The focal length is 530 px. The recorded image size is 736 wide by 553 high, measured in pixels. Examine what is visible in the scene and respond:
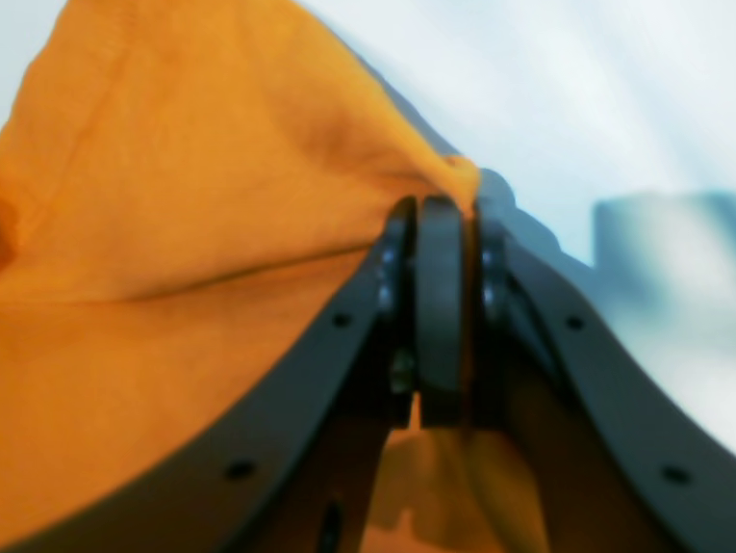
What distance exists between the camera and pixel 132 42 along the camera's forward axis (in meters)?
0.15

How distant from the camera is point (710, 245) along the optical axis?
0.10 metres

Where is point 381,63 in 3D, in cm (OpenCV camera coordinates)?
(0.4, -4.9, 12.4)

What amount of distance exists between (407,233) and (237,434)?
5.3 centimetres

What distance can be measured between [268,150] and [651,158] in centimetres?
9.2

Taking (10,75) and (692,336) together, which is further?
(10,75)

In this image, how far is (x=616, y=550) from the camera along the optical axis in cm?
5.7

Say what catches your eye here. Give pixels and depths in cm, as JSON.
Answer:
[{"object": "t-shirt", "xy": [80, 274], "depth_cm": 17.0}]

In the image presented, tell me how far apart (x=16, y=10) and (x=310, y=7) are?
0.09 meters

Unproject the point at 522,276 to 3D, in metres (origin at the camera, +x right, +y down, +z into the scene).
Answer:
(0.028, 0.000, 0.090)

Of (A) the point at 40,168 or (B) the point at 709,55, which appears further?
(A) the point at 40,168

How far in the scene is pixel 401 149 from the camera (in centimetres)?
12.3

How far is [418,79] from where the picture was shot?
12.0 centimetres

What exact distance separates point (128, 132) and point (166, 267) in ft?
0.12

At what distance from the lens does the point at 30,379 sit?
0.18m

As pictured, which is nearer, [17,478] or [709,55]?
[709,55]

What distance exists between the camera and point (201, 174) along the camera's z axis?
0.15m

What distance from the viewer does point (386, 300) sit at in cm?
9.1
